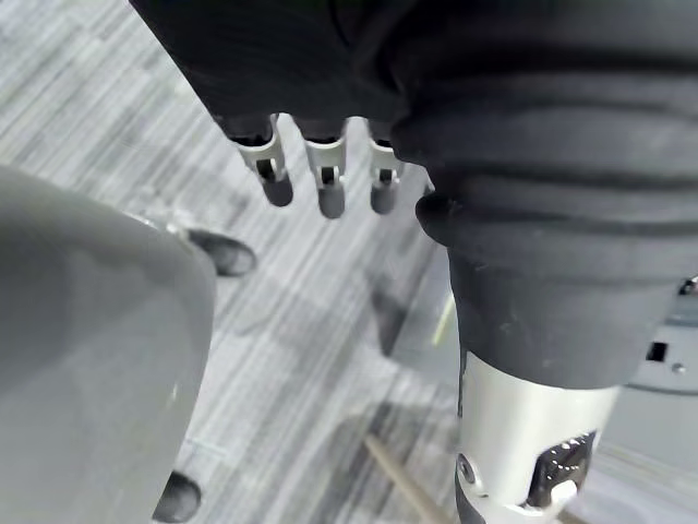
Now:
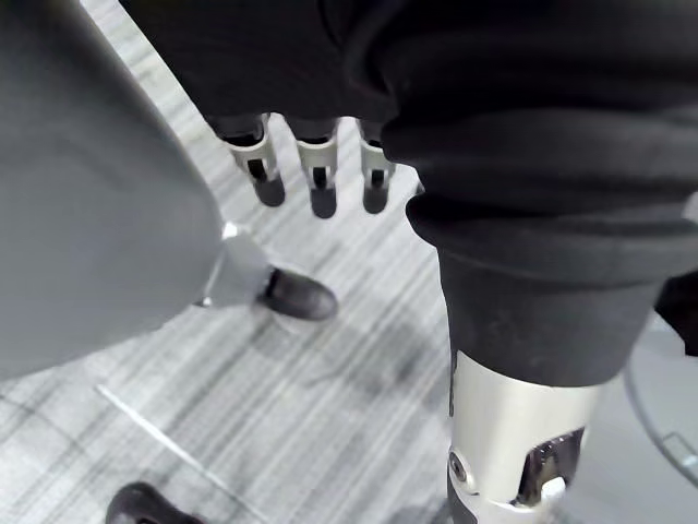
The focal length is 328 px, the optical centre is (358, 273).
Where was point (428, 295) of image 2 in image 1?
[345, 233]
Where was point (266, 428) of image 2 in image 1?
[208, 377]
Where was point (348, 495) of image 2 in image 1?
[296, 417]
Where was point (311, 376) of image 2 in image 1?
[243, 323]
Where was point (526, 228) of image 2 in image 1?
on the gripper
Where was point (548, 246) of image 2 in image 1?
on the gripper
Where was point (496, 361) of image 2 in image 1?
on the gripper
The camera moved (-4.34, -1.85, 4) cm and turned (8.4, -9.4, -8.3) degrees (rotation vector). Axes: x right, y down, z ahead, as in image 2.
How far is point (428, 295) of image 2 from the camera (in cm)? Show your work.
Match in image 1: (345, 233)
Lens distortion: small
With the camera's turn undone = (345, 233) rotated by (-8.4, 9.4, 8.3) degrees = (401, 284)
Shift in x = 401 − 428 = -27 px
Pixels from centre = 401 − 358 = 43 px
Depth = (focal length × move right − pixels from centre × move ahead) / shift = (328 × (-4.34) − 43 × 4) / (-27) = (-1423.52 − 172) / (-27) = -1595.52 / (-27) = 59.1 cm
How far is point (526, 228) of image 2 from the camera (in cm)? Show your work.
Match in image 1: it moves with the camera, so can't triangulate
Depth by eye ≈ 5.4 cm
